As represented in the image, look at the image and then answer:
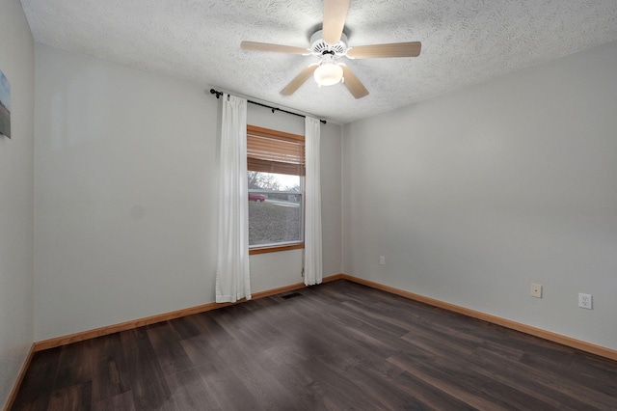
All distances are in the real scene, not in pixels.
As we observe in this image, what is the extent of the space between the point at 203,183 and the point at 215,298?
1.32 m

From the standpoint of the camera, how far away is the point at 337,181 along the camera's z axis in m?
4.40

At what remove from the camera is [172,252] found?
279 cm

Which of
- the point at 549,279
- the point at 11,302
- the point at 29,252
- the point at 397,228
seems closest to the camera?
the point at 11,302

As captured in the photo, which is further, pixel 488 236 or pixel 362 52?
pixel 488 236

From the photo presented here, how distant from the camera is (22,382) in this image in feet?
5.85

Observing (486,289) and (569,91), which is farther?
(486,289)

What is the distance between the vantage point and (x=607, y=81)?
2.15m

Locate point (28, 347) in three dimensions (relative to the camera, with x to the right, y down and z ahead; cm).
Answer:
(-209, 106, 199)

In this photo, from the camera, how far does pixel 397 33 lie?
205 cm

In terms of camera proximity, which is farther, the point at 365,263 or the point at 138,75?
the point at 365,263

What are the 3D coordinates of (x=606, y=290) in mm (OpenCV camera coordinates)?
(2395, 685, 2135)

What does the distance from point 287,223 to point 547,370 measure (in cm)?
297

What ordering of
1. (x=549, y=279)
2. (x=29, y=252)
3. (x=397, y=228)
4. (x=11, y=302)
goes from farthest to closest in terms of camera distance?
(x=397, y=228) > (x=549, y=279) > (x=29, y=252) > (x=11, y=302)

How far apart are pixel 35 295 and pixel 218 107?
94.4 inches

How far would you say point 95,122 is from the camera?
7.88 ft

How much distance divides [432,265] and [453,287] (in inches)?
12.8

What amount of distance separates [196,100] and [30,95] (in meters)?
1.32

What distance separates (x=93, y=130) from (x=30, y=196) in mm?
723

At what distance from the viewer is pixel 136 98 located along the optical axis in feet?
8.57

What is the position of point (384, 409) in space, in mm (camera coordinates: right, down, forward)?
(439, 1183, 1543)

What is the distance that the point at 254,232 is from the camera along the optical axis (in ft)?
11.6

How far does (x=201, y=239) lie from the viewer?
298cm
